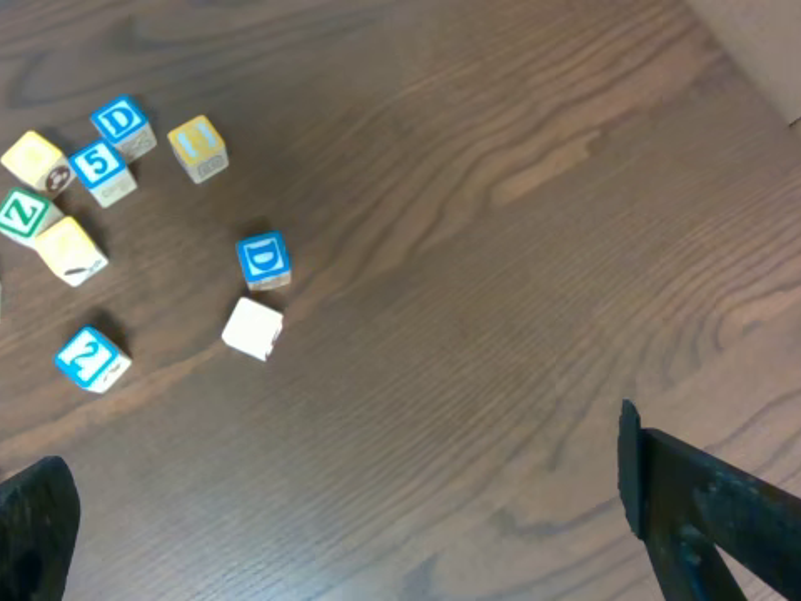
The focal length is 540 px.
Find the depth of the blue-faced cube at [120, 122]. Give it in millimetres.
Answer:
About 390mm
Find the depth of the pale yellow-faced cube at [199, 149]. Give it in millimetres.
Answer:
About 390mm
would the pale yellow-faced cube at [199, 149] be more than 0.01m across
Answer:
Yes
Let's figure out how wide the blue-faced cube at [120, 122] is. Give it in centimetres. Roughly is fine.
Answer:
About 3cm
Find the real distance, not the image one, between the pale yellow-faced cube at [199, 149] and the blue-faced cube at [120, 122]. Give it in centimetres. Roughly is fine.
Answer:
About 6cm
